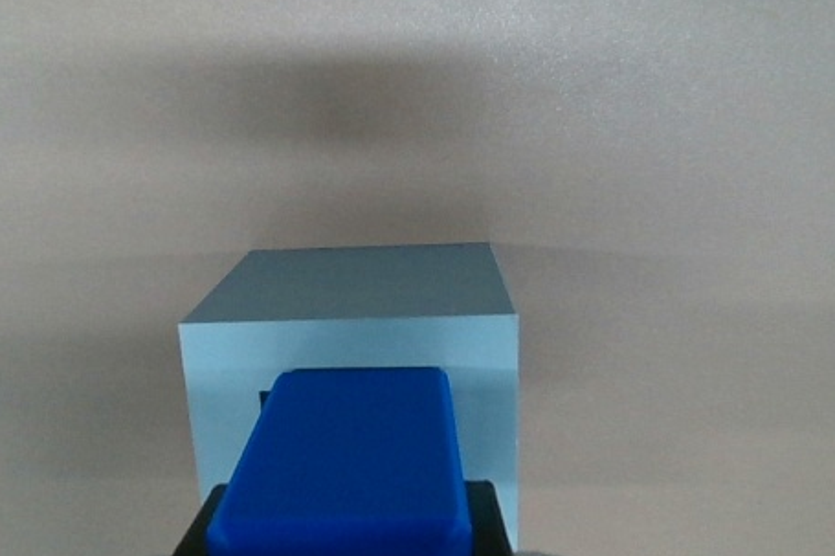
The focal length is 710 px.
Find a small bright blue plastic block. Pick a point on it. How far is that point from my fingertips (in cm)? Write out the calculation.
Where the fingertips would meet: pixel (358, 499), depth ~ 15.5 cm
Small bright blue plastic block: pixel (340, 534), depth ~ 12.0 cm
Ahead = object depth - fingertip depth = 12.0 - 15.5 = -3.5 cm
Right of the fingertips ~ -0.1 cm
Down from the fingertips ~ -0.6 cm
Total distance = sqrt(ahead**2 + right**2 + down**2) = sqrt((-3.5)**2 + (-0.1)**2 + (-0.6)**2) = 3.6 cm
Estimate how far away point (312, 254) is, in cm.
25.0
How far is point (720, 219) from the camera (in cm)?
25.2
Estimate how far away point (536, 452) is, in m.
0.275
